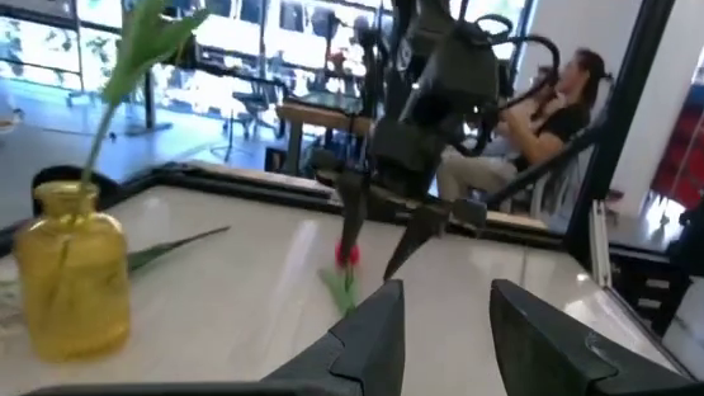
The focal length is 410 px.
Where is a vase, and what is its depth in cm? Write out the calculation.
Location: (71, 244)
Edge pixels: (59, 182), (88, 356)
Size in pixels = √((88 − 59)² + (356 − 182)²) = 176 px
True size ≈ 13.4 cm
Distance from the camera = focal length × true size / size in pixels = 410 × 13.4 / 176 = 31.2 cm
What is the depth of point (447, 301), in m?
0.51
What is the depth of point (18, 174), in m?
2.60
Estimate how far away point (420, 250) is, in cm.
64.6
